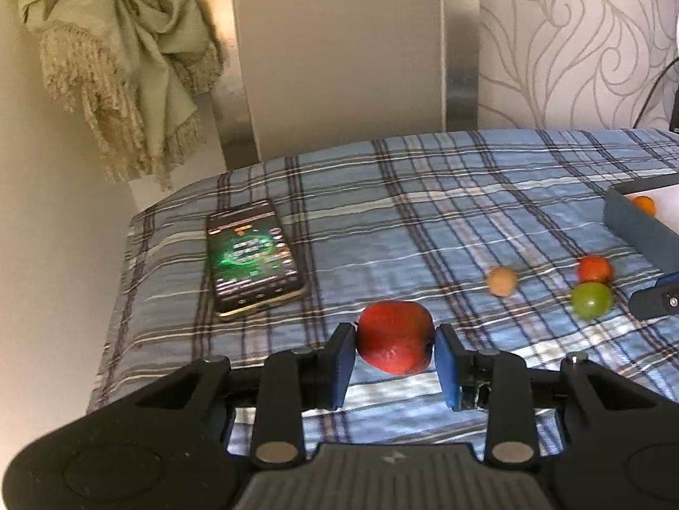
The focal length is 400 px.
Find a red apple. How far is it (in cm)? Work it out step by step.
Position in the image: (394, 344)
Edge pixels: (394, 374), (396, 300)
Apparent span = √((396 − 394)² + (374 − 300)²) = 74 px
Actual span ≈ 2.9 cm
Depth = focal length × actual span ÷ apparent span = 400 × 2.9 ÷ 74 = 15.7 cm
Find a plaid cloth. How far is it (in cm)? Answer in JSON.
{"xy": [450, 182], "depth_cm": 45.5}
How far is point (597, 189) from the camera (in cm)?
44.4
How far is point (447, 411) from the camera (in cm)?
22.3
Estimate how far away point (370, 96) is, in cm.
56.6
